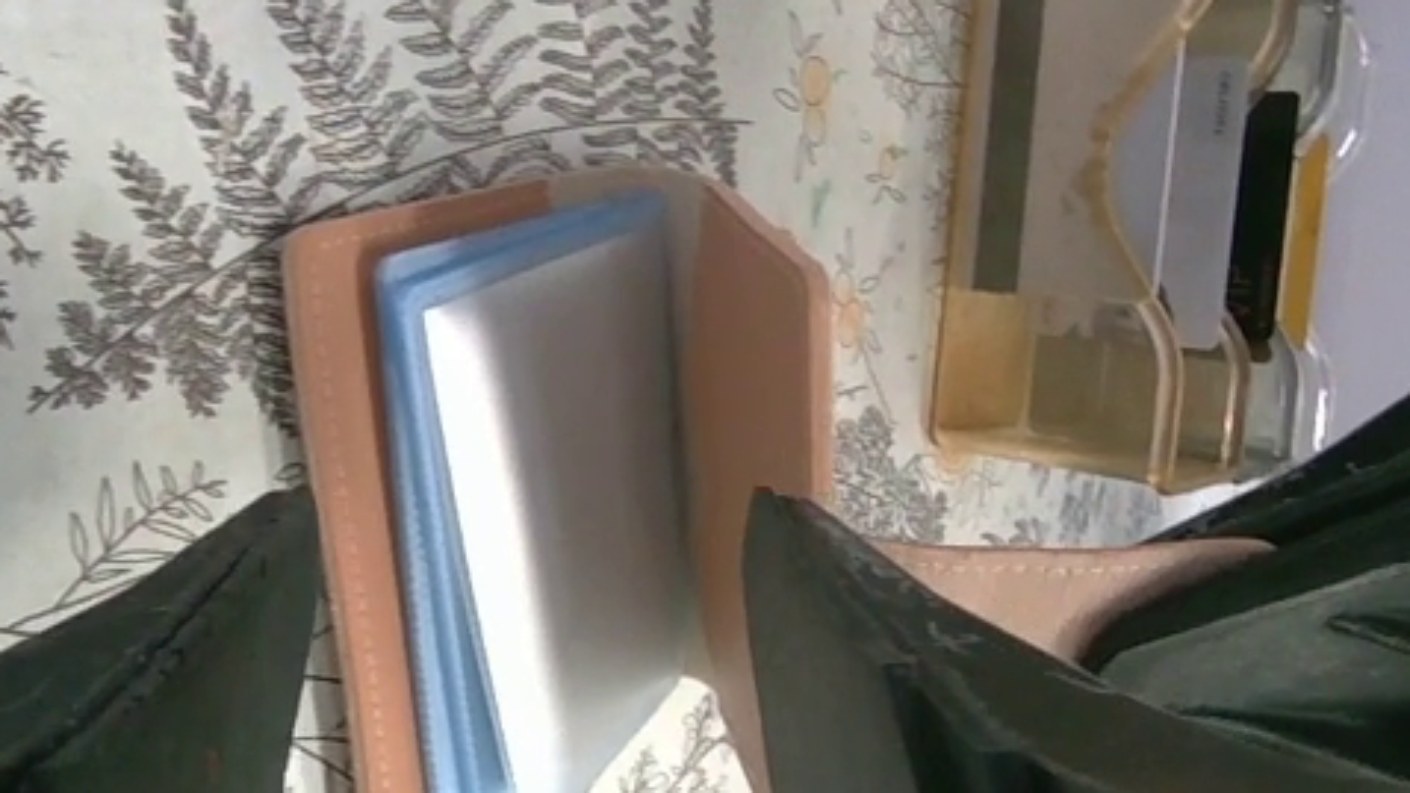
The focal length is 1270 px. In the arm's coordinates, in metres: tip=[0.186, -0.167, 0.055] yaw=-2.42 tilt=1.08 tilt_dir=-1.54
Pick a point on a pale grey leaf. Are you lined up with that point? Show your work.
Pale grey leaf: at (567, 499)
Going straight down, the gripper lands at: (275, 466)
Error right in the picture ≈ 0.041 m
Error up in the picture ≈ -0.009 m
Picture right, in the arm's axes = (cos(yaw), sin(yaw)) = (cos(-2.42), sin(-2.42)) = (-0.751, -0.661)
Picture up, in the arm's axes = (-sin(yaw), cos(yaw)) = (0.661, -0.751)
Move = error right · picture right + error up · picture up = 0.041 · (-0.751, -0.661) + (-0.009) · (0.661, -0.751) = (-0.037, -0.020) m
Goal = tip + move = (0.186, -0.167) + (-0.037, -0.020) = (0.149, -0.187) m
Distance to move = √((-0.037)² + (-0.020)²) = 0.042 m
Lined up (within 0.02 m)? 0.042 ≥ 0.02, so no
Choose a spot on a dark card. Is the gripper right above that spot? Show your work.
Dark card: at (1269, 219)
Going straight down, the gripper lands at: (275, 466)
Error right in the picture ≈ 0.376 m
Error up in the picture ≈ 0.033 m
Picture right, in the arm's axes = (cos(yaw), sin(yaw)) = (cos(-2.42), sin(-2.42)) = (-0.751, -0.661)
Picture up, in the arm's axes = (-sin(yaw), cos(yaw)) = (0.661, -0.751)
Move = error right · picture right + error up · picture up = 0.376 · (-0.751, -0.661) + 0.033 · (0.661, -0.751) = (-0.261, -0.273) m
Goal = tip + move = (0.186, -0.167) + (-0.261, -0.273) = (-0.075, -0.440) m
Distance to move = √((-0.261)² + (-0.273)²) = 0.378 m
Lined up (within 0.02 m)? 0.378 ≥ 0.02, so no
